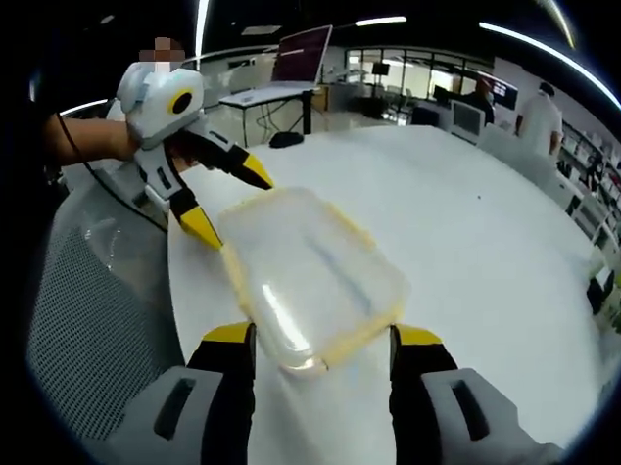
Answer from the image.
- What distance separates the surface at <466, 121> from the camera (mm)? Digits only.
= 1434
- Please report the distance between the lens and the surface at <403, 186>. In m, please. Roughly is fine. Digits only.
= 0.37
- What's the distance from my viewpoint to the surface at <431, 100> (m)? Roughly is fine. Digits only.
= 3.38
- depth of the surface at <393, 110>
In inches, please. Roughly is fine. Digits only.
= 163
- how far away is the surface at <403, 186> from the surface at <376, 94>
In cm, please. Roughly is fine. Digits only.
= 539
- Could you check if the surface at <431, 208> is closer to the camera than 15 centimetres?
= No.
